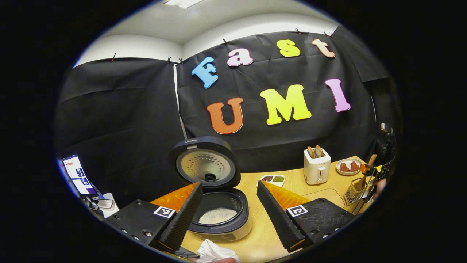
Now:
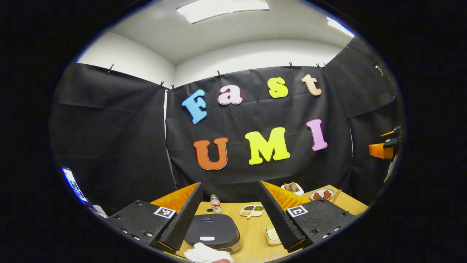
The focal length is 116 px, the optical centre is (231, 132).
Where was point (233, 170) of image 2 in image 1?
[250, 132]
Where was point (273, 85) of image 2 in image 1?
[283, 46]
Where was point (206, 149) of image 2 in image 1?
[220, 112]
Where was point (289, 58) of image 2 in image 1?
[295, 26]
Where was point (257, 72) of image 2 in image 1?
[264, 36]
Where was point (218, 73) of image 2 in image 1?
[224, 40]
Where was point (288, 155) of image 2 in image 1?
[309, 115]
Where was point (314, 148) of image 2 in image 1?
[337, 108]
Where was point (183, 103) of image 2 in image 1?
[193, 72]
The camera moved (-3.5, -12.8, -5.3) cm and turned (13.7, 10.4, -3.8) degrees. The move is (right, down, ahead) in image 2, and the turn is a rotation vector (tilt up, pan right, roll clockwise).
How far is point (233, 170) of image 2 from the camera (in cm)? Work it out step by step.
Same point in image 1: (250, 132)
Lens distortion: too large to triangulate
Depth ≈ 82.6 cm
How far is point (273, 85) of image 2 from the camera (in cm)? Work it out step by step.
Same point in image 1: (283, 46)
Lens distortion: too large to triangulate
Depth ≈ 92.7 cm
